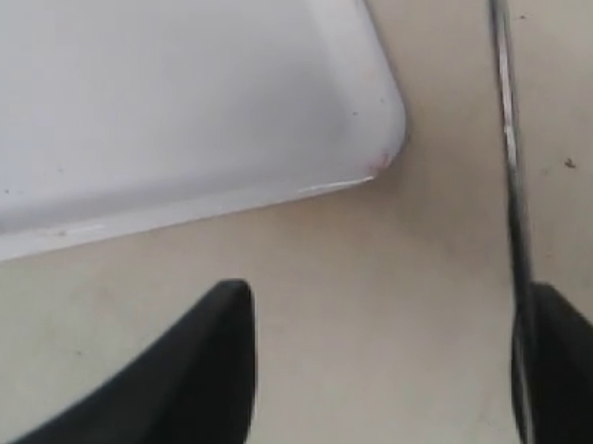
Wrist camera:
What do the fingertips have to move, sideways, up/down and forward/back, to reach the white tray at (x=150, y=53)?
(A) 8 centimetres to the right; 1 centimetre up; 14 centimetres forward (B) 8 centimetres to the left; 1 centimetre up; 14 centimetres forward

B

